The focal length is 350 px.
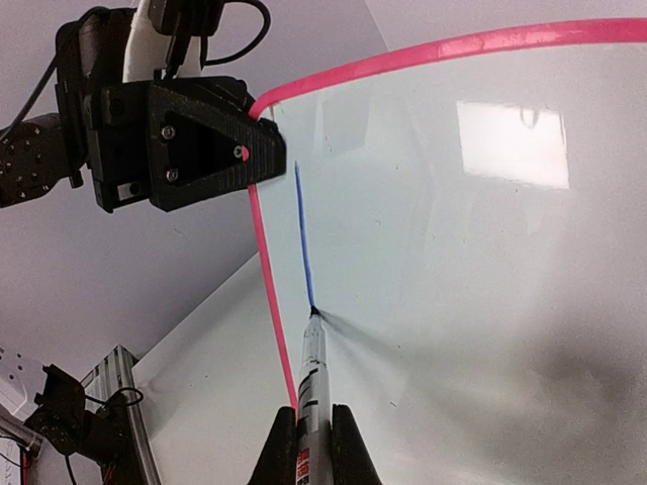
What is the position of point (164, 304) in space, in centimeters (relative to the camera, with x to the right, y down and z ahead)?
(-26.5, 10.8, 56.8)

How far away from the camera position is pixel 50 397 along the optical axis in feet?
0.954

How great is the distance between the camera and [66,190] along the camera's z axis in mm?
425

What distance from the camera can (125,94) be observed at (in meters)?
0.141

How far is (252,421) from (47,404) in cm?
24.2

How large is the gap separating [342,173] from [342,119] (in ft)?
0.062

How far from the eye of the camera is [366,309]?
13.0 centimetres

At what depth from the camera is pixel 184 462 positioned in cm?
34.4

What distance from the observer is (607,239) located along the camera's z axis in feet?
0.211

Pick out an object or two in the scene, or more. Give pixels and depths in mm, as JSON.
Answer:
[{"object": "blue stroke", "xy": [303, 237], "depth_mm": 144}, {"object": "marker", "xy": [314, 368], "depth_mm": 115}]

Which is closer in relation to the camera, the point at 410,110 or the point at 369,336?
the point at 410,110

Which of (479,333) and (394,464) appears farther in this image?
(394,464)

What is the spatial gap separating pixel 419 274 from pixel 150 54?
0.172m

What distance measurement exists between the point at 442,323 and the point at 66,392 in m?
0.431

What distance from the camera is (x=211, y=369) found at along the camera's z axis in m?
0.452

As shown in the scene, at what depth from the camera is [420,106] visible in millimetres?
91

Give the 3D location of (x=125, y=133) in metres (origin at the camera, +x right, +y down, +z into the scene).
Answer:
(-0.098, -0.056, 0.156)

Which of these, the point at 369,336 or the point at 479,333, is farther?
the point at 369,336
